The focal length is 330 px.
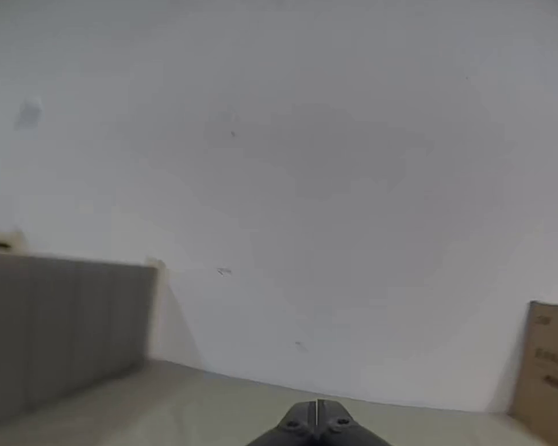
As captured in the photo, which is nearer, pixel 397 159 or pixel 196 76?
pixel 397 159

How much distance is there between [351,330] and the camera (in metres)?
1.130

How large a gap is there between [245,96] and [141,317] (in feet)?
3.248

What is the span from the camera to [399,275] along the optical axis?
114.6 centimetres

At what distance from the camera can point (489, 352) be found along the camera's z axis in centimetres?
103.0

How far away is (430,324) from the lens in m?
1.091

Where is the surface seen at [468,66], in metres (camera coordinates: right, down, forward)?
(0.864, -0.783, 1.279)

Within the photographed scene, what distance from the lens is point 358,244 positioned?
119.0 cm

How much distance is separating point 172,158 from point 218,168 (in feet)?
0.754

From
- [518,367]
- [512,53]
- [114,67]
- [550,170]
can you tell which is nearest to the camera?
[518,367]

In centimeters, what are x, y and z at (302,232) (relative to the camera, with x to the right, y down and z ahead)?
(8.8, 3.6, 122.8)

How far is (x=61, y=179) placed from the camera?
1466 mm

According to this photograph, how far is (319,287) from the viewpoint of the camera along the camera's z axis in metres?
1.179

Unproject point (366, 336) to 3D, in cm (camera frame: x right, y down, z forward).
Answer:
(31.9, 41.4, 111.9)

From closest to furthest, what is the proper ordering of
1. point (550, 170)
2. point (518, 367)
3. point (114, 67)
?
point (518, 367)
point (550, 170)
point (114, 67)

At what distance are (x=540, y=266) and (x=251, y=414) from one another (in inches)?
49.79

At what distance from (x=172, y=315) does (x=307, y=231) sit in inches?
25.03

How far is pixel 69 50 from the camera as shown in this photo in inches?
66.53

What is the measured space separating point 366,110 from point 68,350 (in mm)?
1331

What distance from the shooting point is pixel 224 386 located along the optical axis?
105.5cm

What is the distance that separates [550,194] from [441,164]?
21.62 inches

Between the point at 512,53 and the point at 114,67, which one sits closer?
the point at 512,53
